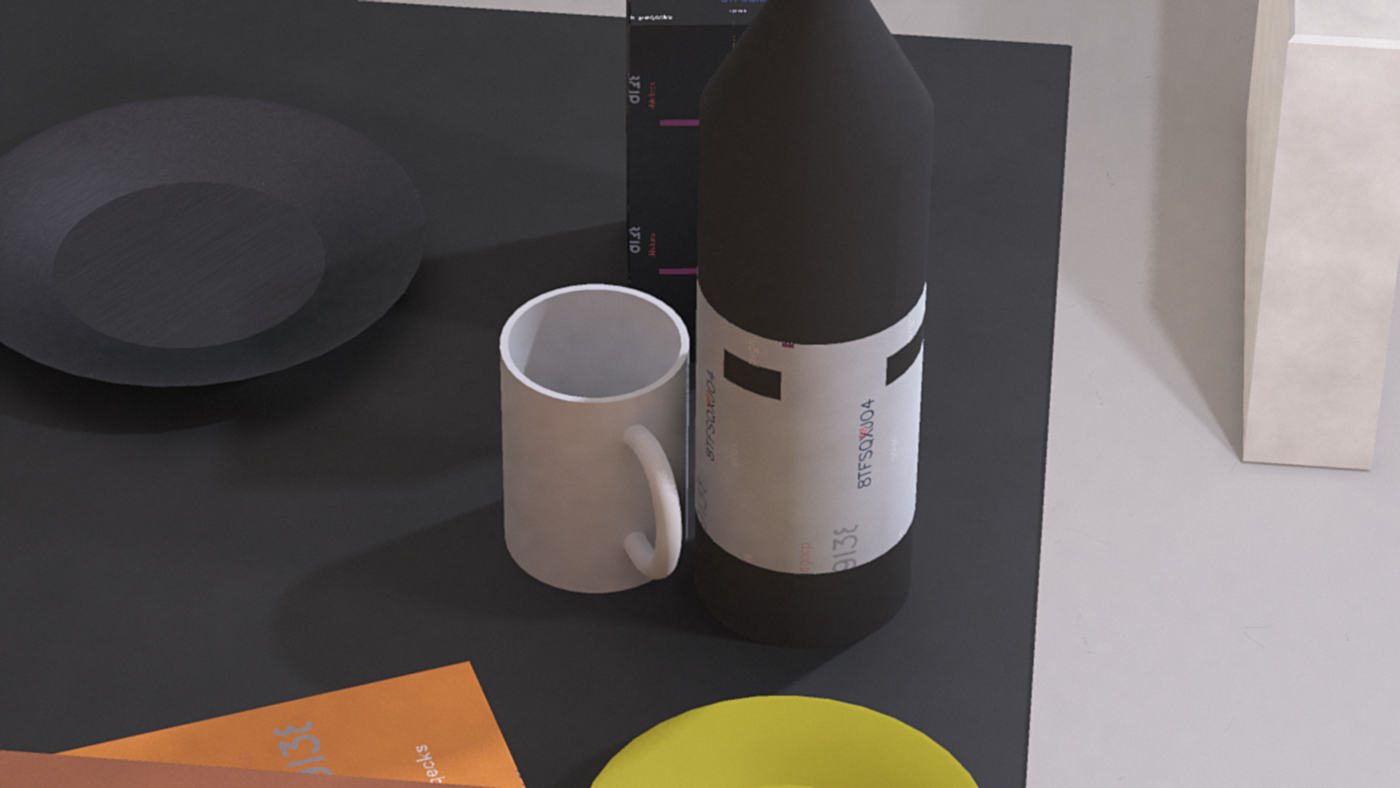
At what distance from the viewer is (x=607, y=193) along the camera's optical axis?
2063mm

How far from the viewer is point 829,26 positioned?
5.489 feet

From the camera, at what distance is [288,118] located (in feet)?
6.809

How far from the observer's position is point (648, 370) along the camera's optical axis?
1866mm

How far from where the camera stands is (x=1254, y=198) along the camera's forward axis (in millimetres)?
3332

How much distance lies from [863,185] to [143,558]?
14.48 inches

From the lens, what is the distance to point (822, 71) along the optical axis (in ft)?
5.498

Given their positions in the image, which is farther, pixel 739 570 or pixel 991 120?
pixel 991 120

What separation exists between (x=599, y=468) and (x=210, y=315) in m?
0.251

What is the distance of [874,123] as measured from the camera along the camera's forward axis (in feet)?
5.529

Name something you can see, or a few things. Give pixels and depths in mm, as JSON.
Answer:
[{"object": "mug", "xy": [595, 437], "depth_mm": 1804}]

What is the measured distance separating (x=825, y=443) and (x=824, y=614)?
0.089 meters

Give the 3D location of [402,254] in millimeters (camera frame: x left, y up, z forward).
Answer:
(129, 61, 2000)

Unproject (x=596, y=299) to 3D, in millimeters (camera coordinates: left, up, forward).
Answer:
(42, 38, 1852)

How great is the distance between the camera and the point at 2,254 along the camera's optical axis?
2.006 meters

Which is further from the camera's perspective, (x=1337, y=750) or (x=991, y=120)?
(x=1337, y=750)

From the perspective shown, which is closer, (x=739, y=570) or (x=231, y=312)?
(x=739, y=570)

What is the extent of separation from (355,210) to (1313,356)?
127.4cm
